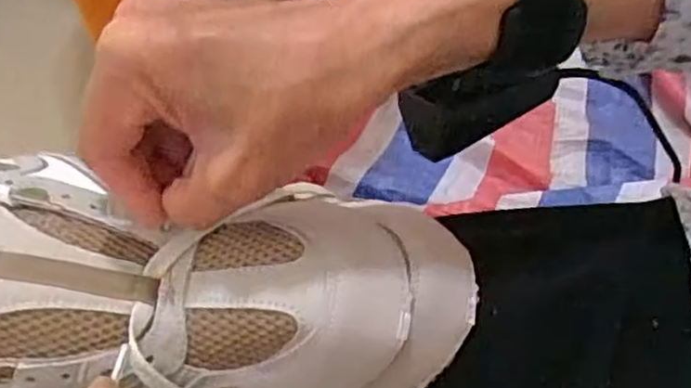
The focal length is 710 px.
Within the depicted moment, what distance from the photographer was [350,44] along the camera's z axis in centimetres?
23.2

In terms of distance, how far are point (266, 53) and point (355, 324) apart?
10.5 cm

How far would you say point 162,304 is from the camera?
28.1 centimetres

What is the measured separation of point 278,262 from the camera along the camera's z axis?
0.275 metres

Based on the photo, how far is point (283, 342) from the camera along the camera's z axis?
275 millimetres

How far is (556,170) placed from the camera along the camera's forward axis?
2.550 feet

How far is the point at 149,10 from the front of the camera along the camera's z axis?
0.239 m

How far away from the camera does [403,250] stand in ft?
0.968

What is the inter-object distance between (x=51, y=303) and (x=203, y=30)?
0.400 feet

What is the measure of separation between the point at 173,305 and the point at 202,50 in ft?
0.347

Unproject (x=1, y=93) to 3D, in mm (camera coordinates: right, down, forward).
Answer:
(-438, -129, 914)

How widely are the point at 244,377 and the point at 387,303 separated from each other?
64 mm

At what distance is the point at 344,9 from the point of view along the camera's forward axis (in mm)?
238

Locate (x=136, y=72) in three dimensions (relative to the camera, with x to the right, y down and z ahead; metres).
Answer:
(-0.067, -0.039, 0.229)

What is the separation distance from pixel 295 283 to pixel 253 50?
0.293 feet

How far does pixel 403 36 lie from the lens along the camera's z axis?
0.767 feet

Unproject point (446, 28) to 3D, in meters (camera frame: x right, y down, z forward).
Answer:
(0.034, -0.056, 0.238)
